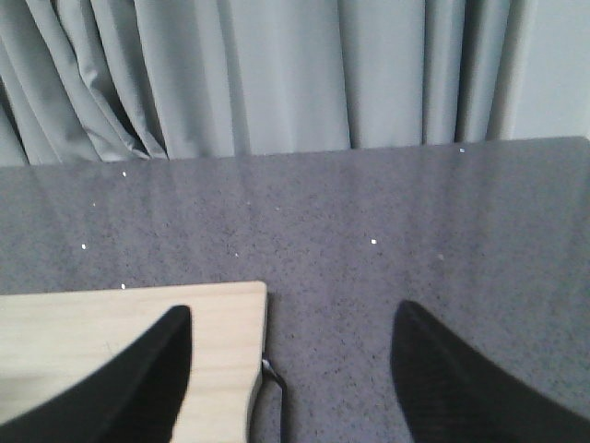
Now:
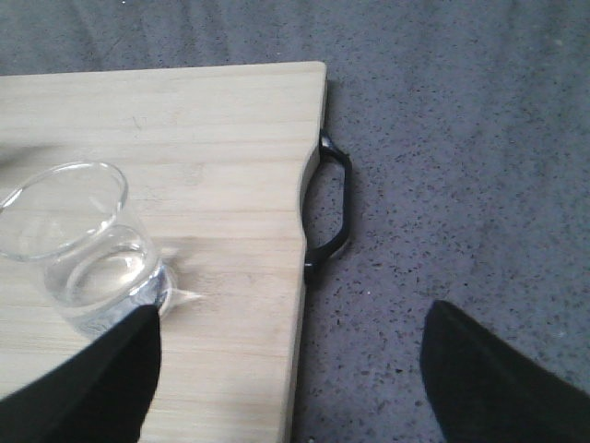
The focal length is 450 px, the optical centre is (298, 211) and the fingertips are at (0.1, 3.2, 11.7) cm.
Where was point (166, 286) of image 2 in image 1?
out of view
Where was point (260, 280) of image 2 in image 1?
out of view
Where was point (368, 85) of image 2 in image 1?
[300, 298]
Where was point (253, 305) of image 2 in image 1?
out of view
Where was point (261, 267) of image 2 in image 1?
out of view
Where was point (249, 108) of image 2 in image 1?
[205, 332]
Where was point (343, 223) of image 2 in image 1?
out of view
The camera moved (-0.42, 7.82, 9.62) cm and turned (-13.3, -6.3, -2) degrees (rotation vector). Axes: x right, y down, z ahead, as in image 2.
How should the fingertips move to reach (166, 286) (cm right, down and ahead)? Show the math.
Match in image 1: out of view, so can't triangulate
Depth by eye: about 20.1 cm
Right of the camera = (x - centre x) * depth / focal length = (166 - 298) * 20.1 / 450 = -5.9 cm
Down from the camera = (y - centre y) * depth / focal length = (286 - 211) * 20.1 / 450 = 3.4 cm
From the fingertips = (right, down, depth) - fingertips = (-5.9, 3.4, 20.1) - (0.1, 3.2, 11.7) = (-6.0, 0.2, 8.4) cm
Is that point where the fingertips would close? no
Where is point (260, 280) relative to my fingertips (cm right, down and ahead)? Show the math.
Match in image 1: out of view, so can't triangulate
Depth by eye: about 20.3 cm
Right of the camera = (x - centre x) * depth / focal length = (260 - 298) * 20.3 / 450 = -1.7 cm
Down from the camera = (y - centre y) * depth / focal length = (280 - 211) * 20.3 / 450 = 3.1 cm
From the fingertips = (right, down, depth) - fingertips = (-1.7, 3.1, 20.3) - (0.1, 3.2, 11.7) = (-1.8, -0.1, 8.6) cm
Is that point where the fingertips would close? no
